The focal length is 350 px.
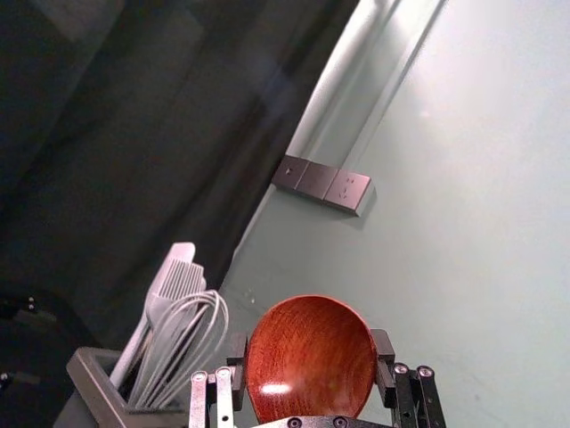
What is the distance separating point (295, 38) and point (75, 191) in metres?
0.646

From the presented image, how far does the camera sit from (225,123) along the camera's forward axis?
2.788ft

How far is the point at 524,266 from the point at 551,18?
58.1 cm

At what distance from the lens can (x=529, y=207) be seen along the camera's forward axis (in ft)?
2.127

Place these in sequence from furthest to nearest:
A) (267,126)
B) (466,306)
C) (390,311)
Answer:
(267,126)
(390,311)
(466,306)

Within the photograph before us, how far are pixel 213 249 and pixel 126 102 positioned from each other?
15.22 inches

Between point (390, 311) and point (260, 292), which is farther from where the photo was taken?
point (260, 292)

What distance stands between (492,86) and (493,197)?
0.280 meters

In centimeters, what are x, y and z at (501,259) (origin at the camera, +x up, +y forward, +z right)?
(-8.2, 63.3, 39.6)

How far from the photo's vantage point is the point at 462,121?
30.72 inches

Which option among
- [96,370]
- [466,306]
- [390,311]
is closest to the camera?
[96,370]

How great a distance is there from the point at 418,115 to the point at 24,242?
35.16 inches

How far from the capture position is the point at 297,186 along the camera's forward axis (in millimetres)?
876

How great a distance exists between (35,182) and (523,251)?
91.1 cm

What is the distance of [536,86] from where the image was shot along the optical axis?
0.735 metres

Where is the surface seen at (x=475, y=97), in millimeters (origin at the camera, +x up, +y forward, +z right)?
(266, 789, 432)

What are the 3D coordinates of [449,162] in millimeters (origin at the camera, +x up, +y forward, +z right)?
(113, 756, 357)

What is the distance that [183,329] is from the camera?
0.250 m

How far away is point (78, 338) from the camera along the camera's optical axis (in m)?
0.626

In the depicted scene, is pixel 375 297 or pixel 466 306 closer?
pixel 466 306

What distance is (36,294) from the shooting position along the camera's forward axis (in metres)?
0.714

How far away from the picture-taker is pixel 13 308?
330 millimetres

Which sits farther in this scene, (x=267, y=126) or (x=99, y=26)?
(x=267, y=126)
